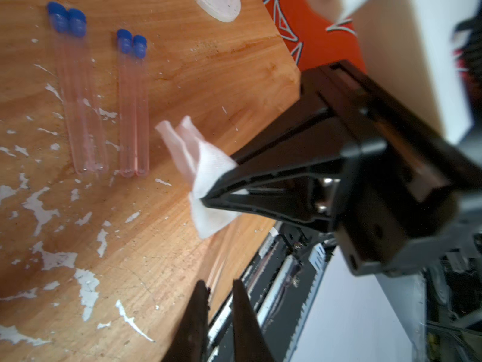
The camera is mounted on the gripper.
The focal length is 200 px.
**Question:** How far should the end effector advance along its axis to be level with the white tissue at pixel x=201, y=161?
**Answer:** Roughly 3.9 centimetres

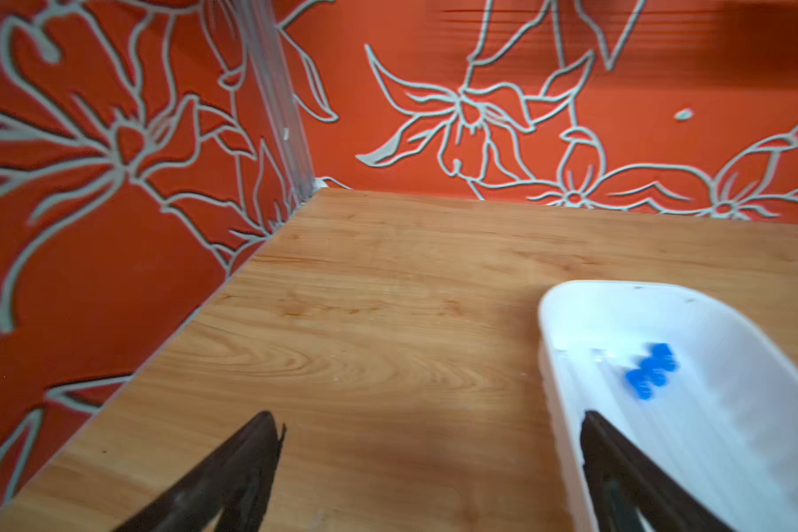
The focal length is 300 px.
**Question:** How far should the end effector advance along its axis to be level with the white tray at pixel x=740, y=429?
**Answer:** Roughly 8.5 centimetres

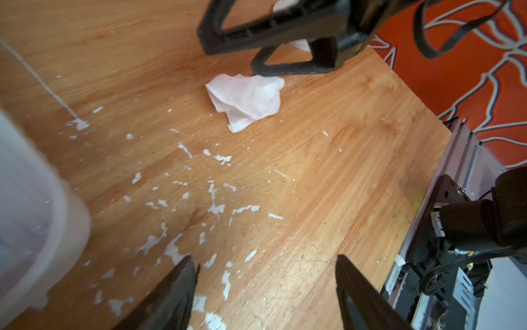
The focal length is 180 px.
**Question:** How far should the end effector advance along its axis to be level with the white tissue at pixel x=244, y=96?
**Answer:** Roughly 14.8 centimetres

